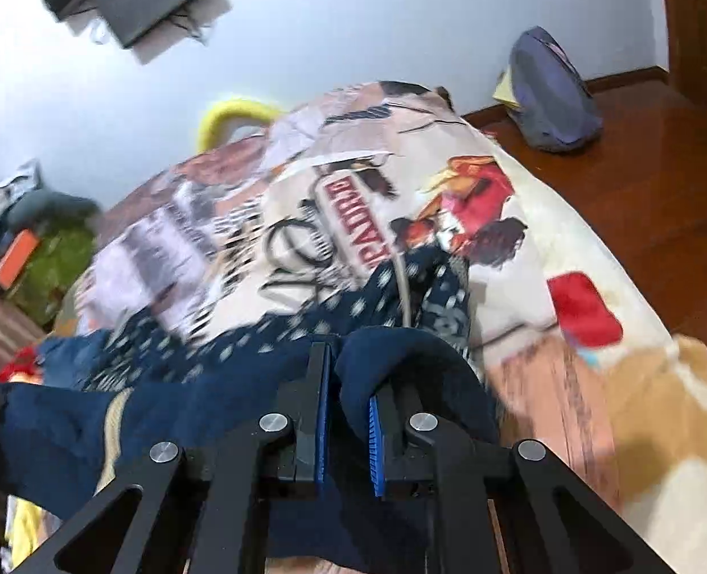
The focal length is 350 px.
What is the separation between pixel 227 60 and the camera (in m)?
1.024

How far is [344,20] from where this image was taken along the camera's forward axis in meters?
0.962

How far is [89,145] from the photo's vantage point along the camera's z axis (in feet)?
3.801

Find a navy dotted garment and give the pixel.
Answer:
(295, 330)

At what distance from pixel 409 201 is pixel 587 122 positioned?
1.010 meters

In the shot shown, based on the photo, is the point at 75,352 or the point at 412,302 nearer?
the point at 412,302

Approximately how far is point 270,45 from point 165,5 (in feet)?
1.381

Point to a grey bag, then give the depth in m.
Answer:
(551, 91), 0.926 m

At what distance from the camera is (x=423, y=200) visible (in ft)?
1.300

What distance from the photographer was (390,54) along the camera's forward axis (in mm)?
1079

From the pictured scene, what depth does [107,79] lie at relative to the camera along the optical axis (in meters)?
0.957

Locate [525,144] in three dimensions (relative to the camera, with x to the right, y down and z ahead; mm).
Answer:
(624, -500, 1078)

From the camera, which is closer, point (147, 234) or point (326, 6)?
point (147, 234)

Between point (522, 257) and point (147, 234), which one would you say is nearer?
point (522, 257)

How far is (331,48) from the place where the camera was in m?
1.045

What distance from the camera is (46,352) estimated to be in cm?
39.6

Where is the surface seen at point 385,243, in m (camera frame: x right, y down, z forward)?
(0.037, -0.049, 0.399)

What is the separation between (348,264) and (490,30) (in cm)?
123.6

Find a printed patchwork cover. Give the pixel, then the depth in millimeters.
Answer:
[465,210], 373 millimeters

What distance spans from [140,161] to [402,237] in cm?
142.0

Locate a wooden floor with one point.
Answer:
[665, 188]
